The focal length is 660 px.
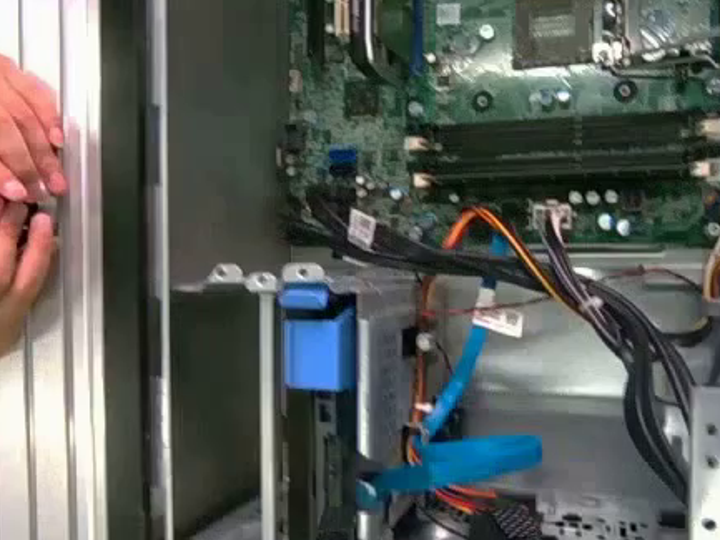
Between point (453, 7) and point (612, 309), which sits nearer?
point (612, 309)

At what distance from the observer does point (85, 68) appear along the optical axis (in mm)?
469

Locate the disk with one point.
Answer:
(303, 459)

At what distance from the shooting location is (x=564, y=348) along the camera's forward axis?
14.90 inches

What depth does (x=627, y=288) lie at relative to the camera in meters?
0.357

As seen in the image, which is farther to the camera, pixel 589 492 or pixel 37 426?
pixel 37 426

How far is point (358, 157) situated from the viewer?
0.393 metres

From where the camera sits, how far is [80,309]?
0.473 meters

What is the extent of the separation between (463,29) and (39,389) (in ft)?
1.265

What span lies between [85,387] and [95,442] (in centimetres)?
4.2

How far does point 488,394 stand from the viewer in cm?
39.0

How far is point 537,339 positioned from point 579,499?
9.5 centimetres

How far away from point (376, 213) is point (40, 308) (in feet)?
0.875

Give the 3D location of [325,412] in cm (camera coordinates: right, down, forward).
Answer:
(-1.4, 5.8, 26.6)

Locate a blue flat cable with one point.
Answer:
(449, 462)

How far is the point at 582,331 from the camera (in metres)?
0.376

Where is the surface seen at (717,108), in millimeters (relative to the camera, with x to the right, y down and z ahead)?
(186, -84, 337)

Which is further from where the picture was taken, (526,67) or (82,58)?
(82,58)

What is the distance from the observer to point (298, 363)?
253 mm
